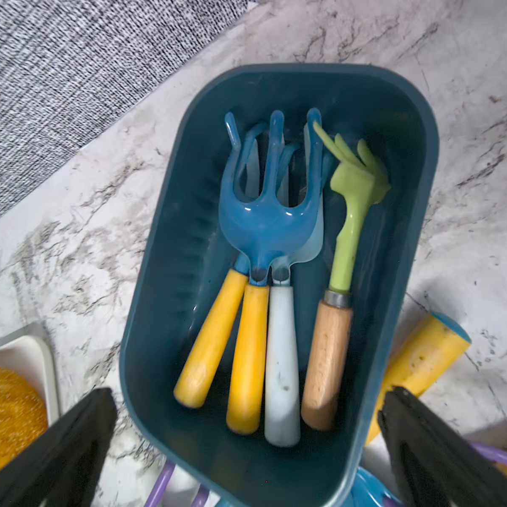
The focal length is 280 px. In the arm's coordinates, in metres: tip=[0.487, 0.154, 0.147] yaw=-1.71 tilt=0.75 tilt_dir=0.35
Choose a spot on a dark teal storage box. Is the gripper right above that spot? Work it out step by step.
Dark teal storage box: at (372, 106)
Spot straight below the gripper: (311, 354)
Error right in the image ≈ 0.047 m
Error up in the image ≈ 0.143 m
Image right, in the arm's axes = (cos(yaw), sin(yaw)) = (cos(-1.71), sin(-1.71)) = (-0.139, -0.990)
Image up, in the arm's axes = (-sin(yaw), cos(yaw)) = (0.990, -0.139)
Move = error right · image right + error up · image up = 0.047 · (-0.139, -0.990) + 0.143 · (0.990, -0.139) = (0.135, -0.066) m
Goal = tip + move = (0.487, 0.154) + (0.135, -0.066) = (0.622, 0.088) m
Length of the move = √(0.135² + (-0.066)²) = 0.150 m
Lined up (within 0.02 m)? 0.150 ≥ 0.02, so no
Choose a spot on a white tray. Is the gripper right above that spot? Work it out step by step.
White tray: at (25, 356)
Spot straight below the gripper: (311, 354)
Error right in the image ≈ -0.347 m
Error up in the image ≈ -0.030 m
Image right, in the arm's axes = (cos(yaw), sin(yaw)) = (cos(-1.71), sin(-1.71)) = (-0.139, -0.990)
Image up, in the arm's axes = (-sin(yaw), cos(yaw)) = (0.990, -0.139)
Move = error right · image right + error up · image up = -0.347 · (-0.139, -0.990) + (-0.030) · (0.990, -0.139) = (0.019, 0.348) m
Goal = tip + move = (0.487, 0.154) + (0.019, 0.348) = (0.506, 0.502) m
Length of the move = √(0.019² + 0.348²) = 0.349 m
Lined up (within 0.02 m)? 0.349 ≥ 0.02, so no
